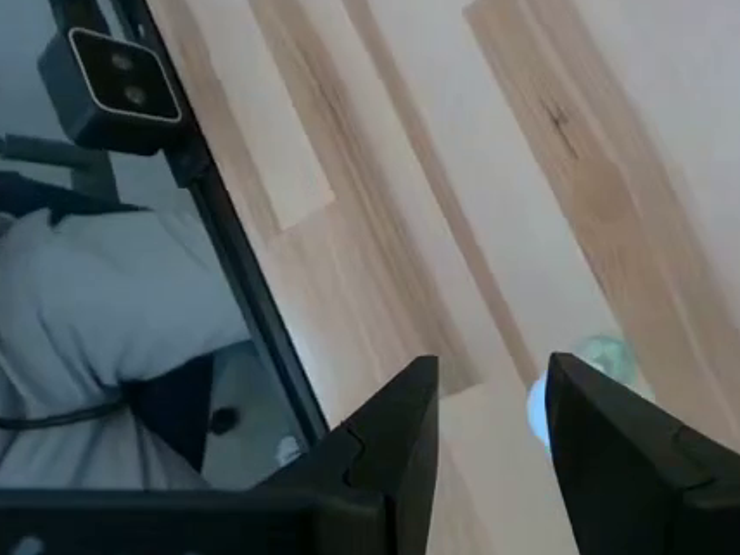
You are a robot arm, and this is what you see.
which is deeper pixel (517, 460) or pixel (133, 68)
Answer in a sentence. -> Of the pair pixel (517, 460) and pixel (133, 68), the one farther out is pixel (133, 68).
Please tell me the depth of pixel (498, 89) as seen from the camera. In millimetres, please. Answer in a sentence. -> Relative to the camera, pixel (498, 89) sits at a depth of 215 mm.
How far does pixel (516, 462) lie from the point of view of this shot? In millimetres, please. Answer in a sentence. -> The camera is separated from pixel (516, 462) by 224 mm.
